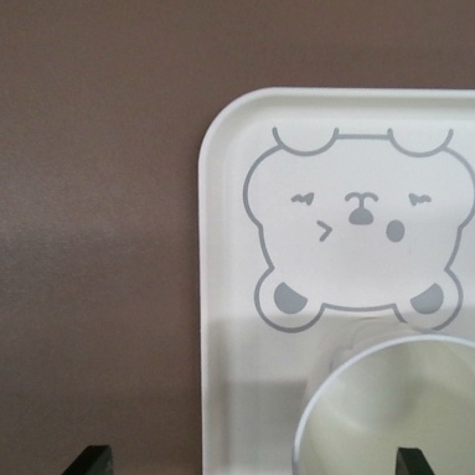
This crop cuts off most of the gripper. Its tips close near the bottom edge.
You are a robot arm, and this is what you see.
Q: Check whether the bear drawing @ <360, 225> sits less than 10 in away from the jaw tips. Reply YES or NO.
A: YES
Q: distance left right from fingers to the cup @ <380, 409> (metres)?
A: Right: 0.055 m
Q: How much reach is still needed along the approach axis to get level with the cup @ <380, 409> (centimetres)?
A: 5.9 cm
